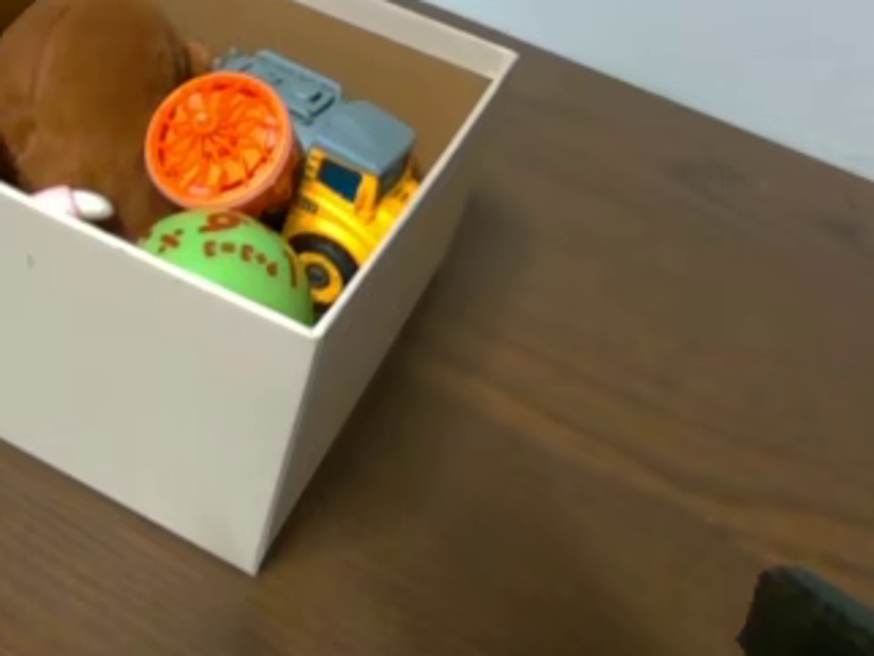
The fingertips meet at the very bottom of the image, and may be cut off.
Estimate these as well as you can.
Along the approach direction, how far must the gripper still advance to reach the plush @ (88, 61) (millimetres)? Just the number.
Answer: 239
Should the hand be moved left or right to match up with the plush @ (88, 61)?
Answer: left
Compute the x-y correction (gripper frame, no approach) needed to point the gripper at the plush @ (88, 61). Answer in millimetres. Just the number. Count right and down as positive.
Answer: (-83, -21)
